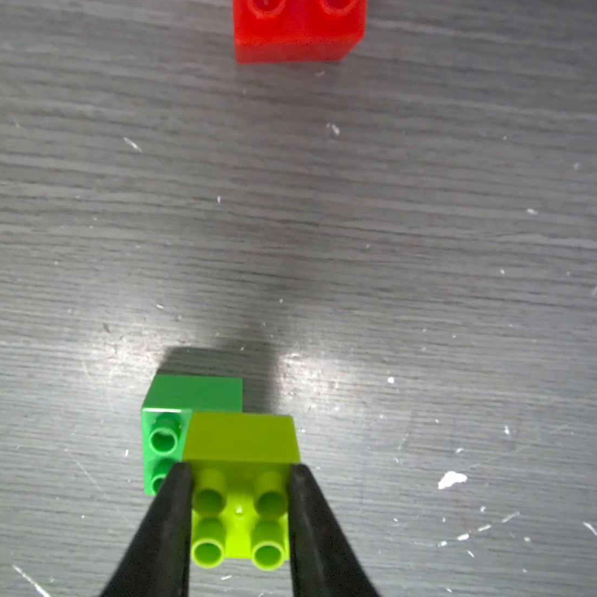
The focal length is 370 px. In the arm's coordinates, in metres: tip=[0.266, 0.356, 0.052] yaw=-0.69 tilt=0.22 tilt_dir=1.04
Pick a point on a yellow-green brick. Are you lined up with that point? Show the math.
Yellow-green brick: pixel (241, 448)
Going straight down, the gripper lands at: (253, 481)
Offset right in the picture ≈ -0.004 m
Offset up in the picture ≈ 0.006 m
Picture right, in the arm's axes = (cos(yaw), sin(yaw)) = (cos(-0.69), sin(-0.69)) = (0.771, -0.637)
Picture up, in the arm's axes = (-sin(yaw), cos(yaw)) = (0.637, 0.771)
Move = offset right × picture right + offset up × picture up = -0.004 × (0.771, -0.637) + 0.006 × (0.637, 0.771) = (0.001, 0.007) m
Target = tip + move = (0.266, 0.356) + (0.001, 0.007) = (0.267, 0.363) m
Length of the move = √(0.001² + 0.007²) = 0.007 m
Lined up (within 0.02 m)? 0.007 < 0.02, so yes
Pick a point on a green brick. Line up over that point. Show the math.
Green brick: pixel (176, 395)
Going straight down, the gripper lands at: (253, 481)
Offset right in the picture ≈ -0.027 m
Offset up in the picture ≈ 0.006 m
Picture right, in the arm's axes = (cos(yaw), sin(yaw)) = (cos(-0.69), sin(-0.69)) = (0.771, -0.637)
Picture up, in the arm's axes = (-sin(yaw), cos(yaw)) = (0.637, 0.771)
Move = offset right × picture right + offset up × picture up = -0.027 × (0.771, -0.637) + 0.006 × (0.637, 0.771) = (-0.017, 0.022) m
Target = tip + move = (0.266, 0.356) + (-0.017, 0.022) = (0.249, 0.378) m
Length of the move = √((-0.017)² + 0.022²) = 0.028 m
Lined up before moving (within 0.02 m)? 0.028 ≥ 0.02, so no
